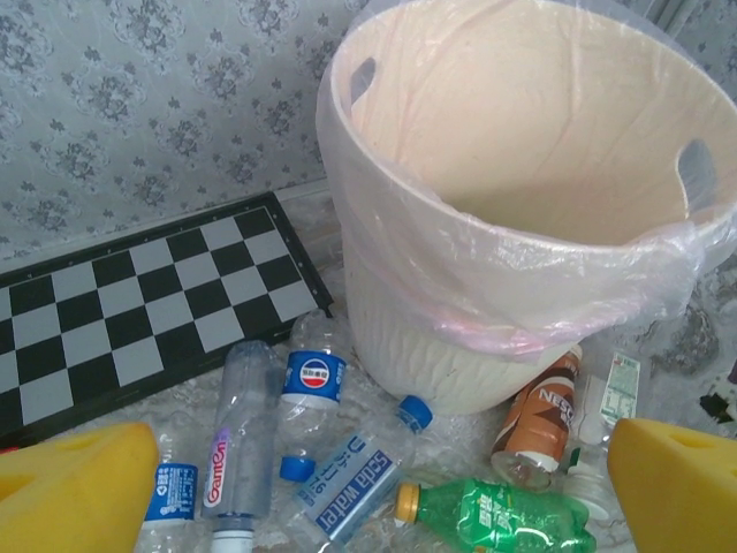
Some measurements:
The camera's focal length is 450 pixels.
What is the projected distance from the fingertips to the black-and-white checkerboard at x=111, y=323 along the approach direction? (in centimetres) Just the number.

31.3

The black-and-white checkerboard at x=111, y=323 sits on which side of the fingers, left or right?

left

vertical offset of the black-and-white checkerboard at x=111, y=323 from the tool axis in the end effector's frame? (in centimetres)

down: 16.3

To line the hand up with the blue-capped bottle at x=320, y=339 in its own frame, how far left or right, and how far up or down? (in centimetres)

left: 5.6, down: 17.0

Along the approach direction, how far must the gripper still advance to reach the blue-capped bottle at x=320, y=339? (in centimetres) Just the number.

29.9

